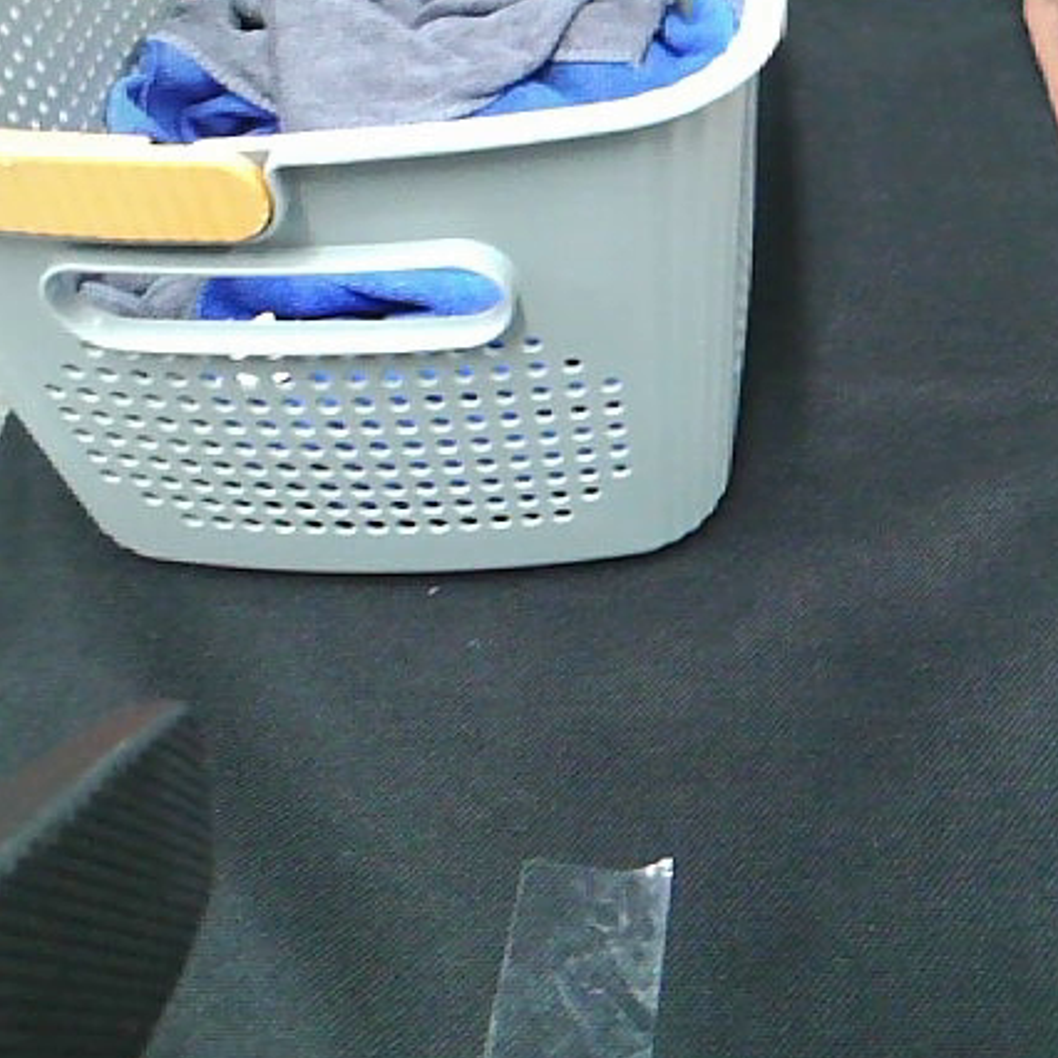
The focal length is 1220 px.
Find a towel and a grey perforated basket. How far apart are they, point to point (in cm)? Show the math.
Towel: pixel (334, 23), depth: about 52.5 cm
Grey perforated basket: pixel (555, 425), depth: about 36.5 cm
Difference in the image plane: about 20.7 cm
Depth difference = 52.5 - 36.5 = 16.0 cm
Total distance = sqrt(difference in the image plane^2 + depth difference^2) = sqrt(20.7^2 + 16.0^2) = 26.2 cm
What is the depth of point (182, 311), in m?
0.431
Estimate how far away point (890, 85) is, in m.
0.607
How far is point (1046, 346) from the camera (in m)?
0.488
